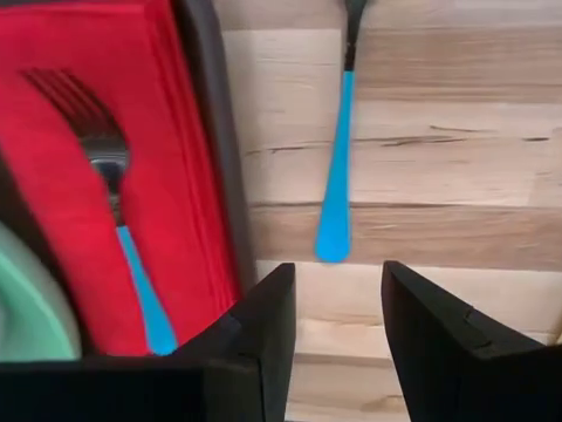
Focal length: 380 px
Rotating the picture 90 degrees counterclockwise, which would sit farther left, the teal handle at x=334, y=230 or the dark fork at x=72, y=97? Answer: the dark fork
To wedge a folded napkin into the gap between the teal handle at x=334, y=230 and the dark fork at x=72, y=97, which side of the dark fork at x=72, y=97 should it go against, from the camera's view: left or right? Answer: right
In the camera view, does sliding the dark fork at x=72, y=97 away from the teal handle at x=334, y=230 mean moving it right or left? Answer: left
